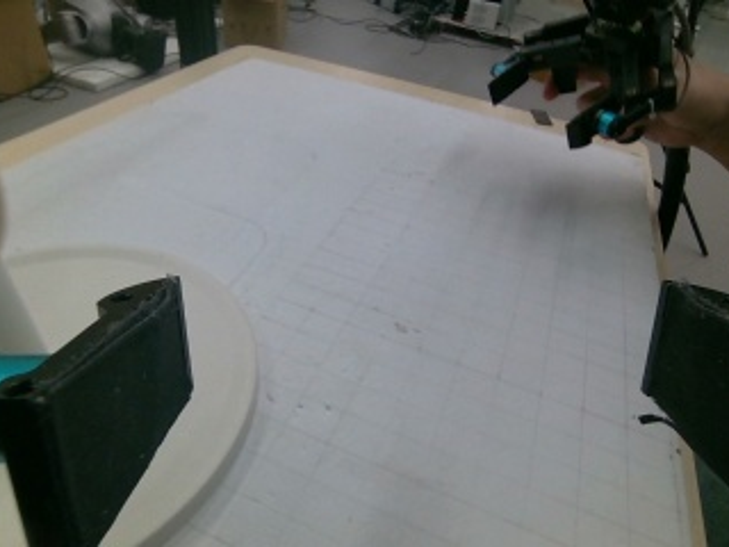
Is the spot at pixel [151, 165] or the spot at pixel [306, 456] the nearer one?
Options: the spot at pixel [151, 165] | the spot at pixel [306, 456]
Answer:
the spot at pixel [306, 456]
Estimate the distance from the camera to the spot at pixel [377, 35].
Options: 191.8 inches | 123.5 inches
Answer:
123.5 inches
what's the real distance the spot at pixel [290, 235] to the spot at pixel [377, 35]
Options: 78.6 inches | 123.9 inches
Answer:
123.9 inches
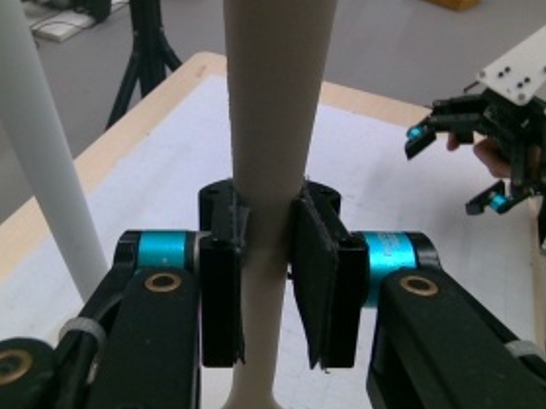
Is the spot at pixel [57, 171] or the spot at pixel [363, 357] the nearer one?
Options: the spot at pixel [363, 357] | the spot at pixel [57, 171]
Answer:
the spot at pixel [57, 171]
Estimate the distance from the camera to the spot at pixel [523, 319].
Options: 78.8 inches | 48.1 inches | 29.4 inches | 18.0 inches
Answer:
18.0 inches
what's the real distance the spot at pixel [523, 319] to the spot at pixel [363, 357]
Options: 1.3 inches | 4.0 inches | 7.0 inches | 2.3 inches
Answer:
7.0 inches
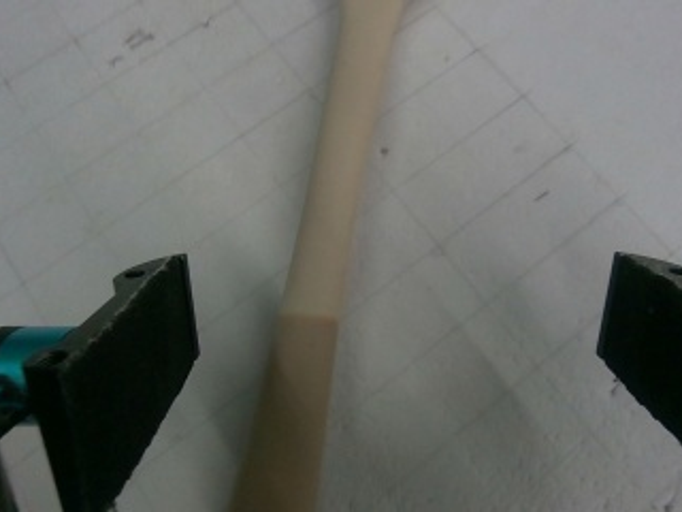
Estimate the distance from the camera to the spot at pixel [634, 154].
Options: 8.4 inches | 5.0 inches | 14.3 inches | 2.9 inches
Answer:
5.0 inches
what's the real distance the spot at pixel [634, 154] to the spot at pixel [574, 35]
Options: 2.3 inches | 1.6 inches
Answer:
1.6 inches
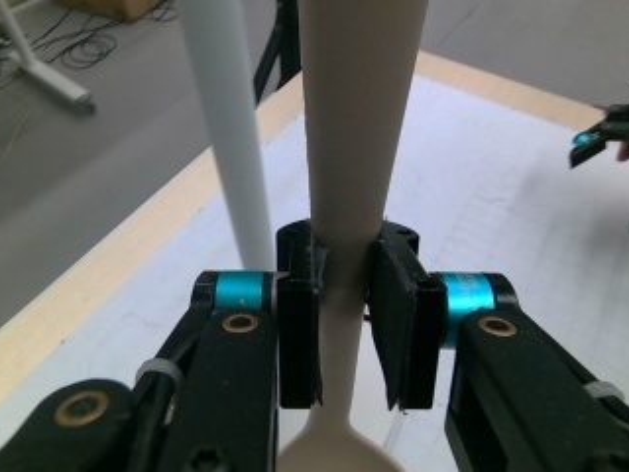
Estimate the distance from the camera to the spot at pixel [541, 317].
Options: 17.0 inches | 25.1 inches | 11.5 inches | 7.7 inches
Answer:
17.0 inches
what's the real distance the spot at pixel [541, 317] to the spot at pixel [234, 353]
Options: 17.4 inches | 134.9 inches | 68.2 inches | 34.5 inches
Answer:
17.4 inches
